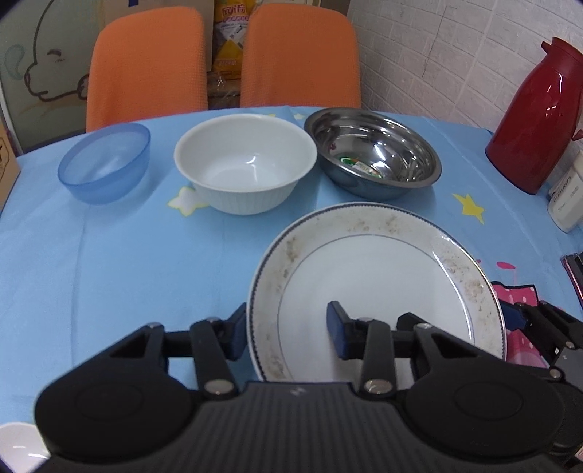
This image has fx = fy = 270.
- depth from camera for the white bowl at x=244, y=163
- roughly 24.9 centimetres
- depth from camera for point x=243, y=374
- roughly 14.2 centimetres
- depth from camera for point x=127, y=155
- roughly 23.4 centimetres
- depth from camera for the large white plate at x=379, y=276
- roughly 18.4 centimetres
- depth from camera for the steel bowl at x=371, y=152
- roughly 28.0 centimetres
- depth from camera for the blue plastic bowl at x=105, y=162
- roughly 22.8 centimetres
